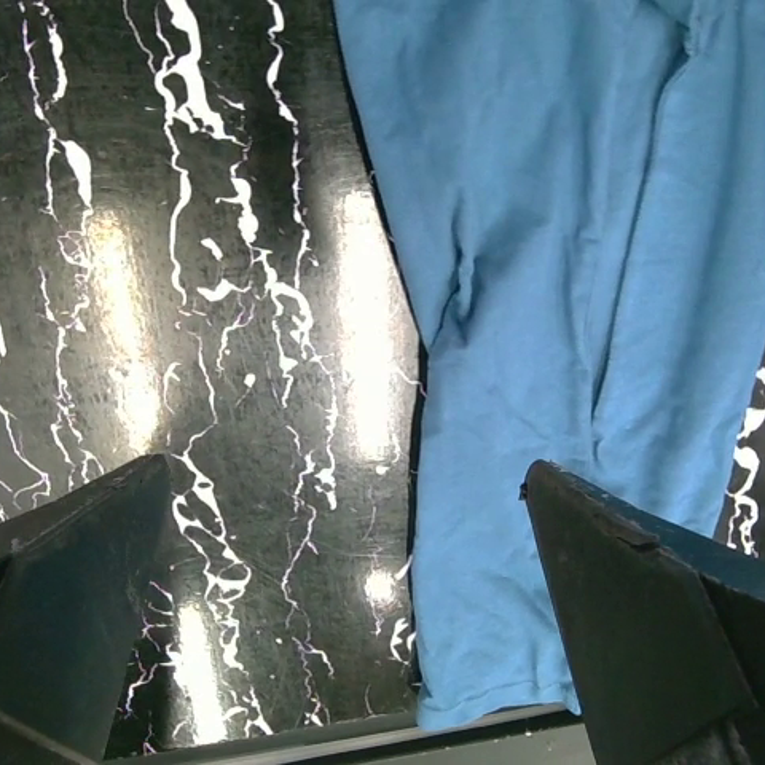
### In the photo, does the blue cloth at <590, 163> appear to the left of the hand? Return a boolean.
False

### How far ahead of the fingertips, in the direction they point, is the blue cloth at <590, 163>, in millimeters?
Roughly 180 millimeters.

